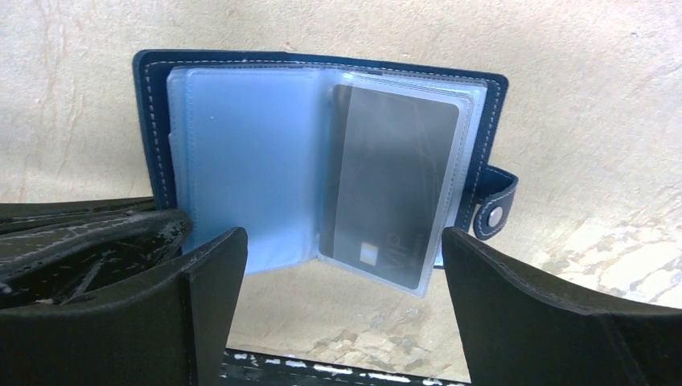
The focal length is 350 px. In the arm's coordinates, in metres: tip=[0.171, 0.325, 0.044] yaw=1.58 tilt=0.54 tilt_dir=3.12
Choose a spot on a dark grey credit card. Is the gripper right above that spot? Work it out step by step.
Dark grey credit card: pixel (392, 133)
Spot straight below the gripper: (343, 219)
Gap right in the picture ≈ 0.020 m
Gap up in the picture ≈ 0.042 m
Picture right, in the arm's axes = (cos(yaw), sin(yaw)) = (cos(1.58), sin(1.58)) = (-0.009, 1.000)
Picture up, in the arm's axes = (-sin(yaw), cos(yaw)) = (-1.000, -0.009)
Move = gap right * picture right + gap up * picture up = 0.020 * (-0.009, 1.000) + 0.042 * (-1.000, -0.009) = (-0.042, 0.020) m
New position = tip + move = (0.171, 0.325) + (-0.042, 0.020) = (0.129, 0.345) m
Distance to move = sqrt((-0.042)^2 + 0.020^2) = 0.047 m
Lined up (within 0.02 m)? 0.047 >= 0.02, so no
